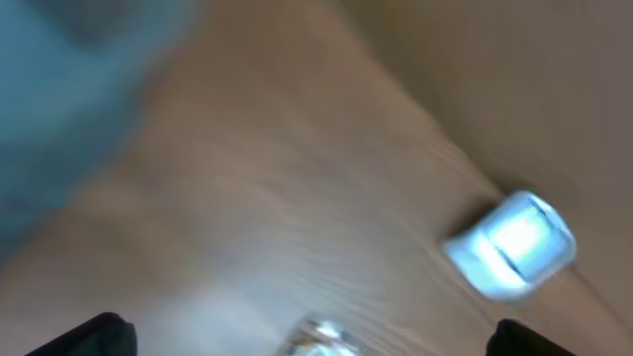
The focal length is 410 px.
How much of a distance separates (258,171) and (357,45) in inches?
9.74

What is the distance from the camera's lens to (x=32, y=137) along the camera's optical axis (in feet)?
1.35

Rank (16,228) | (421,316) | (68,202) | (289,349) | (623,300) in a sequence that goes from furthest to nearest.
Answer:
(623,300) → (421,316) → (289,349) → (68,202) → (16,228)

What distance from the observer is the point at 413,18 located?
549mm

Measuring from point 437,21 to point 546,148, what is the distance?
8.55 inches

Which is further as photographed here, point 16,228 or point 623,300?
point 623,300

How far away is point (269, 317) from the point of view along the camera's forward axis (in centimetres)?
48.0

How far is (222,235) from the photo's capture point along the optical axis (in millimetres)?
483

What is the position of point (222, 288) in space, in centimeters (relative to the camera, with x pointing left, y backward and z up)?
(10.9, -46.9, -13.0)

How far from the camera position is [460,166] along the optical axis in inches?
24.60

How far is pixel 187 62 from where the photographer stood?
0.52m

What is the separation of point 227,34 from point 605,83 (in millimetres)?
442

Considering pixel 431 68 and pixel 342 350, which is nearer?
pixel 342 350

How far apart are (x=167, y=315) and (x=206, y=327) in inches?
1.79

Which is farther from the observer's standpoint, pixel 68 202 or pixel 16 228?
pixel 68 202

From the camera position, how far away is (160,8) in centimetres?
51.8

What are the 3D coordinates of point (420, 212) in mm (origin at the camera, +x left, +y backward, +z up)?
(-147, -583, -50)

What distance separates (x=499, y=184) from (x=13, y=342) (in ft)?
2.16

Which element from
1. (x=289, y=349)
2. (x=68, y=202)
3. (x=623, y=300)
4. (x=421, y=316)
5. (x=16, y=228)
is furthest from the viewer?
(x=623, y=300)

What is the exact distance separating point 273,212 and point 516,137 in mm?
343

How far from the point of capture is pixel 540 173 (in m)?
0.57

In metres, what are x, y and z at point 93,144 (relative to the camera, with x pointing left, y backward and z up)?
(0.246, -0.444, 0.036)

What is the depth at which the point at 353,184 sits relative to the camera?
0.56 m
